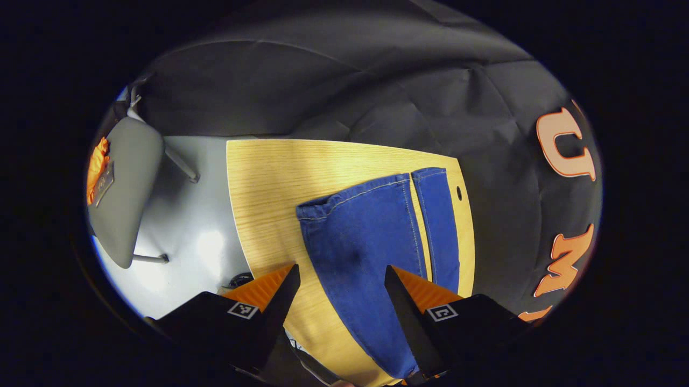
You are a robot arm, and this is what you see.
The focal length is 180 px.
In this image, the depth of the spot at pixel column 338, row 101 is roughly 68.1 centimetres.
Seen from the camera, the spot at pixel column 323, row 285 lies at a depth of 17.2 centimetres.
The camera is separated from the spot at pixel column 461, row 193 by 56.4 centimetres.
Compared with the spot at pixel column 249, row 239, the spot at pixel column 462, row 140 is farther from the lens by 45.8 centimetres.
